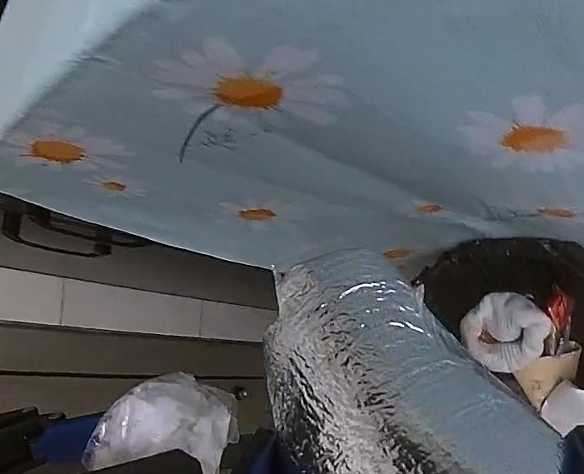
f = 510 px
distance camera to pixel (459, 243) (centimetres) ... 38
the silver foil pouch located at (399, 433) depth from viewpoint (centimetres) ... 9
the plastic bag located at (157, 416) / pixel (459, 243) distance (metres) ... 0.28
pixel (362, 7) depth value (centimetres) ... 11
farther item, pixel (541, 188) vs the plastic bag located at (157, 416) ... pixel (541, 188)
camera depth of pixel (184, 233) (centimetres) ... 34
